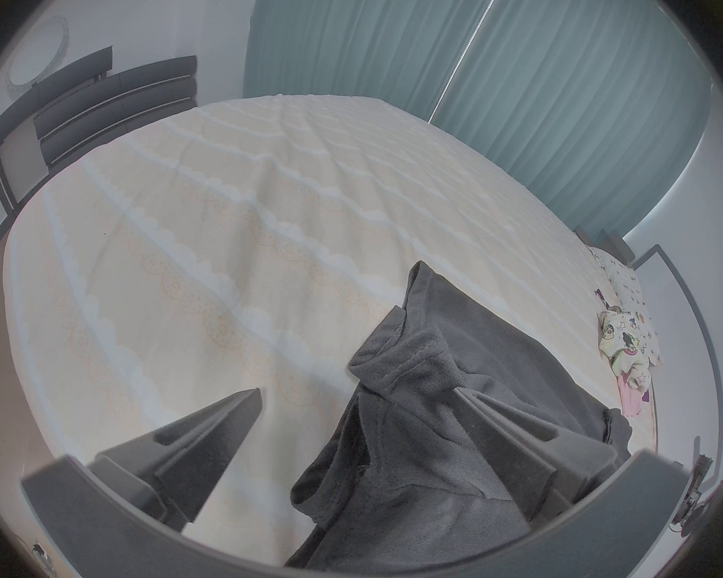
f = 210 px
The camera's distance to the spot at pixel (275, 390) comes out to 0.100 meters.
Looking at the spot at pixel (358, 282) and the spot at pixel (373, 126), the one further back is the spot at pixel (373, 126).
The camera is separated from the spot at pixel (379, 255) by 0.182 meters.
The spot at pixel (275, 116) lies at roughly 0.318 meters from the camera.
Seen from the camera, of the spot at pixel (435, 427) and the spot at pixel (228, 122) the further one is the spot at pixel (228, 122).
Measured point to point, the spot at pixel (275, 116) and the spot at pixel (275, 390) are 0.468 meters apart.
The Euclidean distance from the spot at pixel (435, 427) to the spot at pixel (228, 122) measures 0.485 meters.
